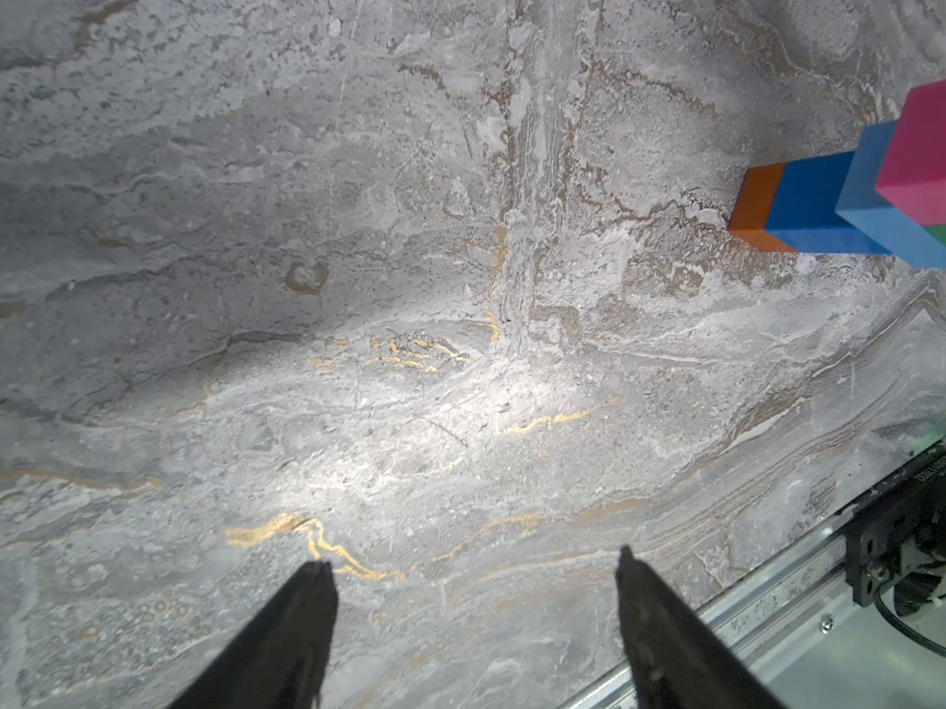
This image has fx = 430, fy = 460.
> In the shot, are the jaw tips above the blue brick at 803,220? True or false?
False.
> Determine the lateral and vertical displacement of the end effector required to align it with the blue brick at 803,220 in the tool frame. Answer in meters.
To center the blue brick at 803,220 on the tool axis, the gripper moves 0.141 m right and 0.048 m up.
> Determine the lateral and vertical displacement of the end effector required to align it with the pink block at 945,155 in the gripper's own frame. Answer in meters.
Move the gripper 0.137 m right and 0.077 m up.
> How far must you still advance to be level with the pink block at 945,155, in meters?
0.074 m more.
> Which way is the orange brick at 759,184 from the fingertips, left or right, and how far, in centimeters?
Around 13.6 cm right.
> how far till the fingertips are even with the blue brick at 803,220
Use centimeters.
About 12.8 cm.
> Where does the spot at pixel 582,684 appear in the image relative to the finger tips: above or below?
The spot at pixel 582,684 appears below the finger tips in the image.
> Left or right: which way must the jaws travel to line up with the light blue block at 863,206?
Right, I think.
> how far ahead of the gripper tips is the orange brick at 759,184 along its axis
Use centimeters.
15.7 cm ahead.
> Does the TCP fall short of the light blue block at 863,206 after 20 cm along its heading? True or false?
false
